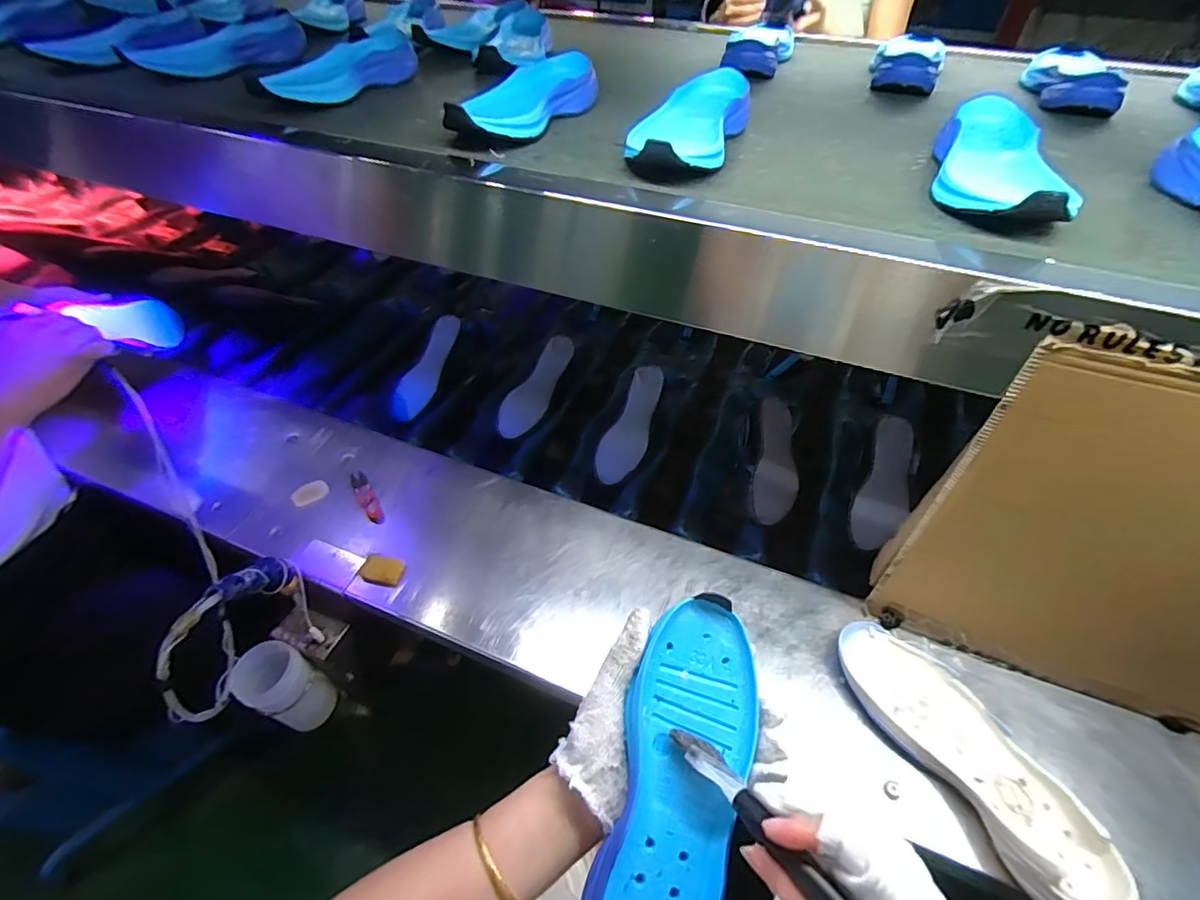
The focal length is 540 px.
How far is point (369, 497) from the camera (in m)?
0.75
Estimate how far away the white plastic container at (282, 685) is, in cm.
68.7
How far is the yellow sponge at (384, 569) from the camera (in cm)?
67.7
